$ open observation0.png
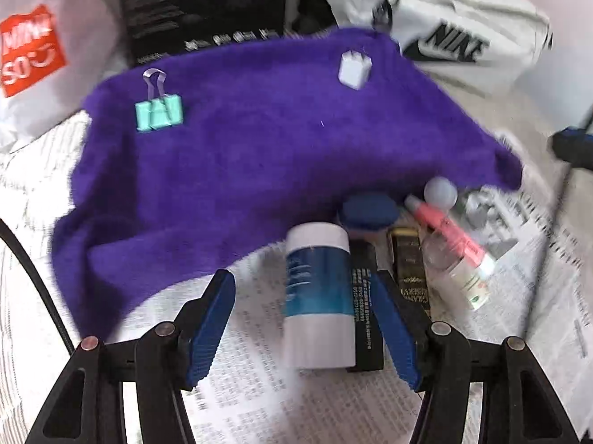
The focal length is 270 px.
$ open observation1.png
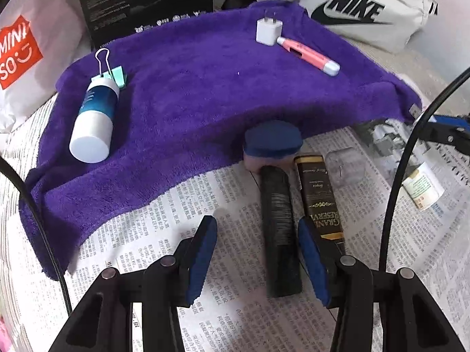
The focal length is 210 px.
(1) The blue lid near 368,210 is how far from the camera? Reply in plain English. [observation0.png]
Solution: Its depth is about 15.1cm.
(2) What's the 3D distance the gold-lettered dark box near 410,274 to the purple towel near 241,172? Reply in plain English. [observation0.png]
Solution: The distance is about 13.5cm.
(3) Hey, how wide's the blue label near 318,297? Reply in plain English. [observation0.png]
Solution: Somewhere near 3.2cm.
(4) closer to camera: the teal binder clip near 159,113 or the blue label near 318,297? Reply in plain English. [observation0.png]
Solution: The blue label is nearer.
